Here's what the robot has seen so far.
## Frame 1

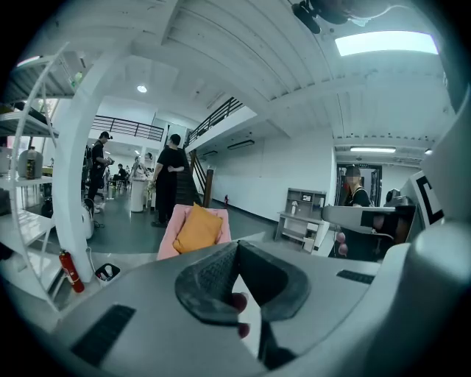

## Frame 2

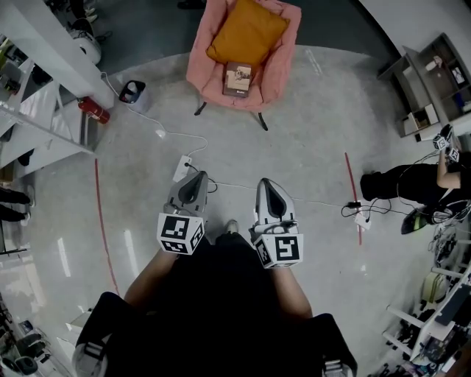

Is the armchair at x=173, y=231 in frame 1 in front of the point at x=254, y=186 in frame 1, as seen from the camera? yes
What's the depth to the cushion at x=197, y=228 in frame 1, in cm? 100 centimetres
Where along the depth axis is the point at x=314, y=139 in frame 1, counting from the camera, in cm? 226 centimetres
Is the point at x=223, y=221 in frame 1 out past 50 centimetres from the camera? yes
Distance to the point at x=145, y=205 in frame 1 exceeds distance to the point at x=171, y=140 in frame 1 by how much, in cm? 75 centimetres
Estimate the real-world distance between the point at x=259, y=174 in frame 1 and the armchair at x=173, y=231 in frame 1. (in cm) 302 centimetres
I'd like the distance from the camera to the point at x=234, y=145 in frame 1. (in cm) 363 centimetres
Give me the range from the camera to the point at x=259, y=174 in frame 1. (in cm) 351 centimetres
